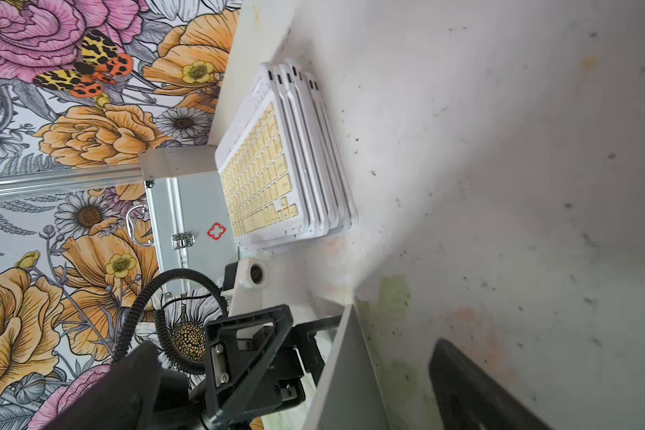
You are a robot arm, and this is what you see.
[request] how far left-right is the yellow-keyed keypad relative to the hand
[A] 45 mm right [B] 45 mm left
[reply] [B] 45 mm left
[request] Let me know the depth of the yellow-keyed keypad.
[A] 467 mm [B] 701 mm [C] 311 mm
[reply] [C] 311 mm
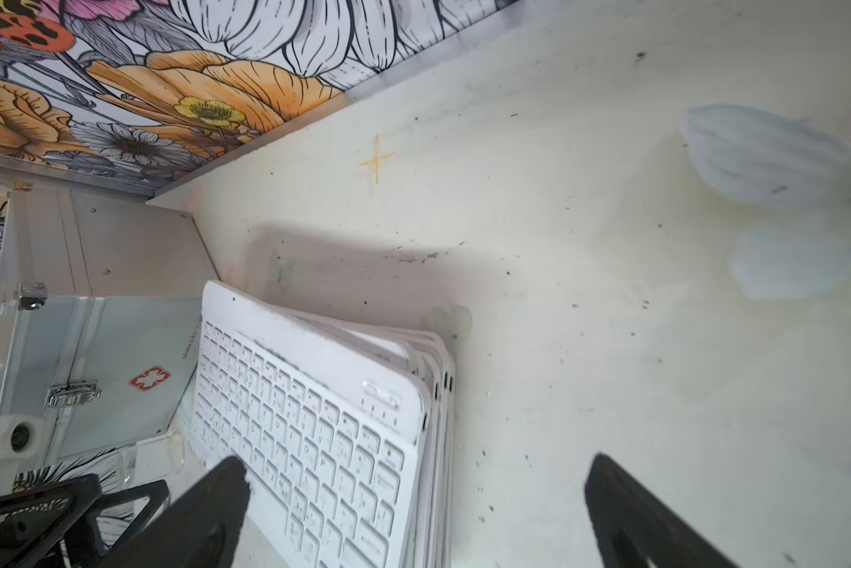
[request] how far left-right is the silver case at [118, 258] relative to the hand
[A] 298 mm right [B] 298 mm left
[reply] [B] 298 mm left
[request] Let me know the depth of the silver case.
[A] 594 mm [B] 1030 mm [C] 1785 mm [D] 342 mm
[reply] [D] 342 mm
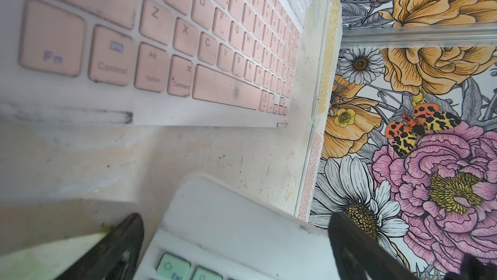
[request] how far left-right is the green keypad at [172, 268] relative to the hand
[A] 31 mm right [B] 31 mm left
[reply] [B] 31 mm left
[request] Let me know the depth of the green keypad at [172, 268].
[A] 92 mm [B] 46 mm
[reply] [A] 92 mm
